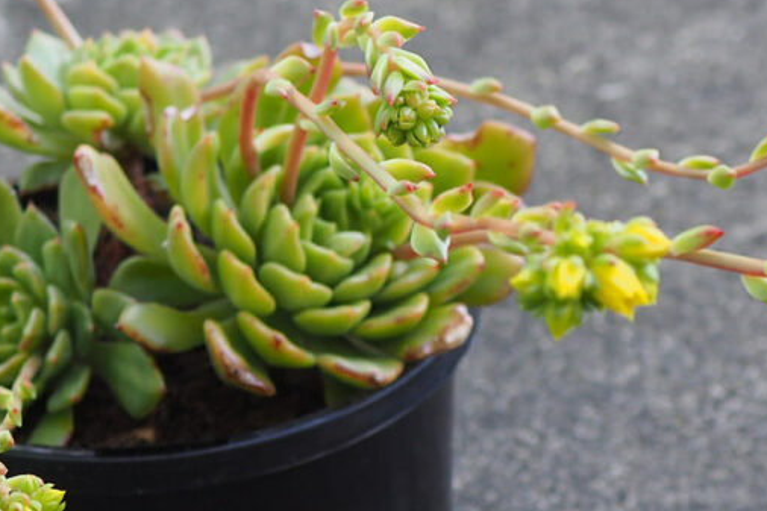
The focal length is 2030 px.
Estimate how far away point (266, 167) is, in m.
0.510
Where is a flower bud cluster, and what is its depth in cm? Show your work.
Pixel: (587, 266)
Endpoints: (513, 278), (667, 252)
Apparent size = √((667 − 513)² + (278 − 252)²) = 156 px
True size ≈ 3.1 cm
Depth = focal length × true size ÷ apparent size = 2030 × 3.1 ÷ 156 = 40.3 cm
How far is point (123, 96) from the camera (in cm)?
53.2
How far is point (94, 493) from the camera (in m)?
0.473
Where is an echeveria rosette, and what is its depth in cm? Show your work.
Pixel: (299, 247)
Endpoints: (99, 211), (513, 270)
Apparent size = √((513 − 99)² + (270 − 211)²) = 418 px
True size ≈ 10.1 cm
Depth = focal length × true size ÷ apparent size = 2030 × 10.1 ÷ 418 = 49.1 cm
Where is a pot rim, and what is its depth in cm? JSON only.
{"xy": [132, 460], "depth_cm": 46.8}
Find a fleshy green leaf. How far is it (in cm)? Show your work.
Pixel: (120, 202)
Endpoints: (78, 147), (164, 258)
Apparent size = √((164 − 78)² + (258 − 147)²) = 140 px
True size ≈ 3.4 cm
Depth = focal length × true size ÷ apparent size = 2030 × 3.4 ÷ 140 = 49.3 cm
